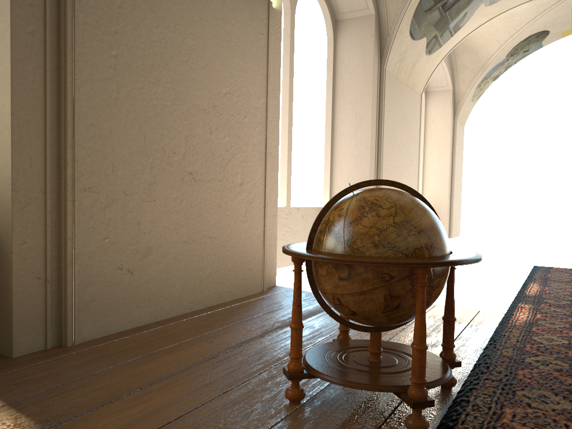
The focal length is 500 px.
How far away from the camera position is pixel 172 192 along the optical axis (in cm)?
525

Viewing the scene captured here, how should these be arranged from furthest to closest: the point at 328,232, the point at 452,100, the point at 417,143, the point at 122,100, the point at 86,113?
the point at 452,100, the point at 417,143, the point at 122,100, the point at 86,113, the point at 328,232

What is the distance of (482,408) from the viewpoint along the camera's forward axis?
10.1ft

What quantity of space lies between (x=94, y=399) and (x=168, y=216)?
94.6 inches

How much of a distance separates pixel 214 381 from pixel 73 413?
3.07 feet

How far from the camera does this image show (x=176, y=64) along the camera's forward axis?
17.1 feet

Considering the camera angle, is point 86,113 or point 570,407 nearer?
point 570,407

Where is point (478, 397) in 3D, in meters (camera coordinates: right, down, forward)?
(1.27, 1.14, 3.26)

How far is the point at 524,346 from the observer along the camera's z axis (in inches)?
174

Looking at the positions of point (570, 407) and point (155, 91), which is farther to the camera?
point (155, 91)

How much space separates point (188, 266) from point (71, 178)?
1.75 m

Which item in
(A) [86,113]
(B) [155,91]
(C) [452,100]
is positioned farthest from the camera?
(C) [452,100]

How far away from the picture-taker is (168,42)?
5109 millimetres

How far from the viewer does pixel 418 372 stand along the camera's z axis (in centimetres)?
275

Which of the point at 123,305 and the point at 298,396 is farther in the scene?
the point at 123,305

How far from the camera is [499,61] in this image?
16908 millimetres

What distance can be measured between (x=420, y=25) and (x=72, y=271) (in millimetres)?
9852

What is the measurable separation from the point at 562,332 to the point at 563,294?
2.41 meters

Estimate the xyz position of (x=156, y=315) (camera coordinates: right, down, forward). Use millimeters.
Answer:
(-1344, 947, 5126)

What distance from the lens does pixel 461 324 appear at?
17.3ft

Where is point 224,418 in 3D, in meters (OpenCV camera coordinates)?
(-0.36, 1.15, 2.93)

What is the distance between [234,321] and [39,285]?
1.94 meters

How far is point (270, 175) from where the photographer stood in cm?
711
